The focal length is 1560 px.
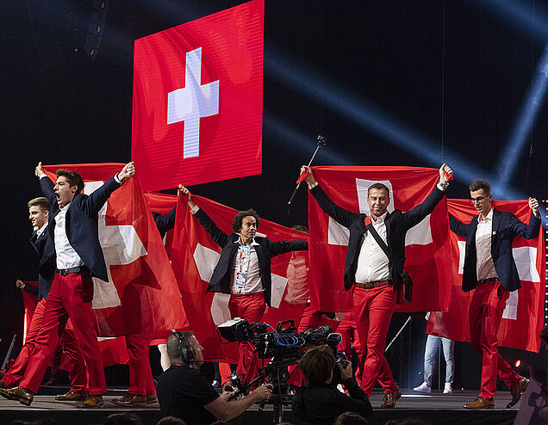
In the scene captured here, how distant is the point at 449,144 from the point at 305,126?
169 cm

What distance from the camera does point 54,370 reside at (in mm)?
14992

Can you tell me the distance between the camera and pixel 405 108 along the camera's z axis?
18109 millimetres

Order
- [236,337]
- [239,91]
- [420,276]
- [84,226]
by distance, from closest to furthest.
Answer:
[236,337], [84,226], [420,276], [239,91]

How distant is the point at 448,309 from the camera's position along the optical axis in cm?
1341

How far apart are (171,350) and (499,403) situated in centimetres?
504

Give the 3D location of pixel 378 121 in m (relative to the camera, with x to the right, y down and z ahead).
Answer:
(1.22, -1.06, 18.12)

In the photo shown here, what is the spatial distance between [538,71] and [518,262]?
4.01 m

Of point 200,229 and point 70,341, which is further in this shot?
point 200,229

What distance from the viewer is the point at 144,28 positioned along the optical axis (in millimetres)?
20281

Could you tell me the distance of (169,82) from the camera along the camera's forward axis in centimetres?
1881

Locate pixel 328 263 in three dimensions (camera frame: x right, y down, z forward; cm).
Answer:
(47, 44, 1351)

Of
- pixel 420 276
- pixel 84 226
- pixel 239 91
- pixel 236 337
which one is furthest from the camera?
pixel 239 91

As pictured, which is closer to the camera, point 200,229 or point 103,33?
point 200,229

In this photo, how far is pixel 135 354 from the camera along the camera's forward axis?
12.3 metres

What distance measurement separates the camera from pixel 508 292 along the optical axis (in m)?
12.4

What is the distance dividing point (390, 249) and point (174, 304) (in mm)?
1901

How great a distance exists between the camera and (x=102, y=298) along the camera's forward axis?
1224 centimetres

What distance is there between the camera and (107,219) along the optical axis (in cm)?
1256

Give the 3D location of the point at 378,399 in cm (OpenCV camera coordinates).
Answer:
(89, 159, 1318)

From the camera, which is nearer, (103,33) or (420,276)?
(420,276)

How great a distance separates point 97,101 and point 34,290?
413 centimetres

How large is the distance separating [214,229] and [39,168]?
8.03 feet
